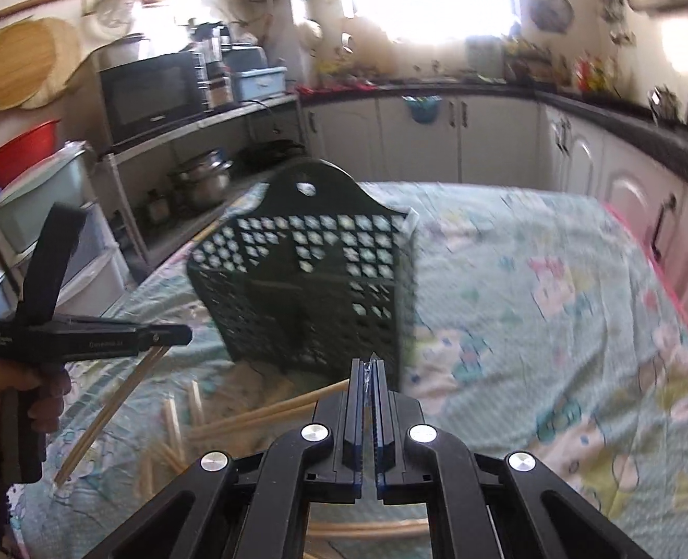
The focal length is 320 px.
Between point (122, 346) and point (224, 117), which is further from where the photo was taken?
point (224, 117)

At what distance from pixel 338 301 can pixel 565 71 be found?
2089mm

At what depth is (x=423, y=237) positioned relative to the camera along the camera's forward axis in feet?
1.396

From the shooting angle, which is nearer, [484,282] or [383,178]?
[484,282]

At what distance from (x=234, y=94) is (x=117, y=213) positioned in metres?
0.712

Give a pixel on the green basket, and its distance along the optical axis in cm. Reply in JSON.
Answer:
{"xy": [312, 282], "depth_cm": 20.2}

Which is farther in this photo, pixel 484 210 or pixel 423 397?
pixel 484 210

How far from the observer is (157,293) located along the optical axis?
0.433 metres

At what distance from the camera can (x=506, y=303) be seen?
299 mm

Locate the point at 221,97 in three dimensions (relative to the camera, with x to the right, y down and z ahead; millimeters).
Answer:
(-511, -743, 1090)

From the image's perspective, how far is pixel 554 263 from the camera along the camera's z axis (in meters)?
0.335

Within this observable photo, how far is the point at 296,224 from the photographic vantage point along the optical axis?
10.62 inches

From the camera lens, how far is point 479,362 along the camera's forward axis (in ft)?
0.815

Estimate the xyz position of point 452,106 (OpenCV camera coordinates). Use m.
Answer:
(0.515, -0.854, 1.344)

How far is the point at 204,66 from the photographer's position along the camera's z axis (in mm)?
984

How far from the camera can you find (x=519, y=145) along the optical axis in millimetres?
1325

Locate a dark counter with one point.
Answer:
(630,120)

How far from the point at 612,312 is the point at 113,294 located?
1165 mm

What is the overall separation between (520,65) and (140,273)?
2.180 m
